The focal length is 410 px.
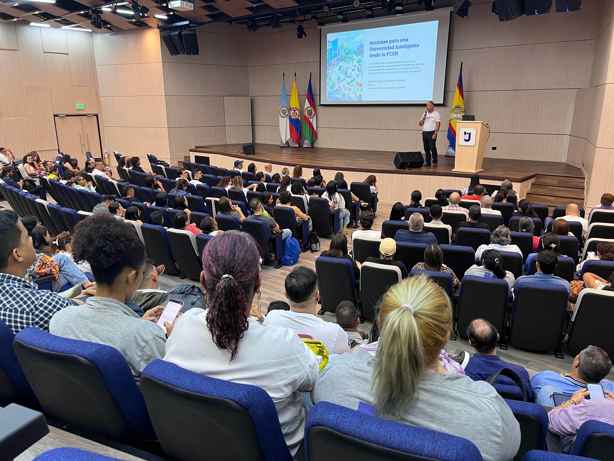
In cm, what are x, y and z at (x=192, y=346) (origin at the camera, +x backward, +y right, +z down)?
(-151, -42, 42)

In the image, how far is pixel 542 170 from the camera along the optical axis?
970 cm

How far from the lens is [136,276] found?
1.88m

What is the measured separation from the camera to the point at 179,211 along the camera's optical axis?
19.1 ft

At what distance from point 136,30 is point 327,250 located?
1357 centimetres

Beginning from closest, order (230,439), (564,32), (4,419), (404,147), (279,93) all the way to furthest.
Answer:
(4,419) < (230,439) < (564,32) < (404,147) < (279,93)

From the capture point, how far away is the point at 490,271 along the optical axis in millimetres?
3789

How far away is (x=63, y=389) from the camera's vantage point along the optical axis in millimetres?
1550

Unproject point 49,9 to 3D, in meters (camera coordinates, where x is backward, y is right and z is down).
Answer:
(-11.88, -7.40, -6.35)

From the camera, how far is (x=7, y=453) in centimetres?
61

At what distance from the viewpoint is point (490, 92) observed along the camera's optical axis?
37.4 feet

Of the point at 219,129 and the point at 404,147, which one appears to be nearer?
the point at 404,147

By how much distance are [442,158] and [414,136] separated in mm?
1567

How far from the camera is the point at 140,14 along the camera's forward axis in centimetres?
1085

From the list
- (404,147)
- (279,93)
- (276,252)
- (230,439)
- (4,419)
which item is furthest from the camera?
(279,93)

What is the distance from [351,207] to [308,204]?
1.11 m

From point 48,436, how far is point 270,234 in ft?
13.4

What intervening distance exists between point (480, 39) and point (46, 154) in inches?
592

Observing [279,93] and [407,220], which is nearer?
[407,220]

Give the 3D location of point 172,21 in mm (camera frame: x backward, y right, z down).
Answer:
(-13180, -4290, -6652)

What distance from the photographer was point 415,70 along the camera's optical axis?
12.0m

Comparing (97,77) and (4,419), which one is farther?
(97,77)

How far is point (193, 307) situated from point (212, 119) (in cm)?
1466
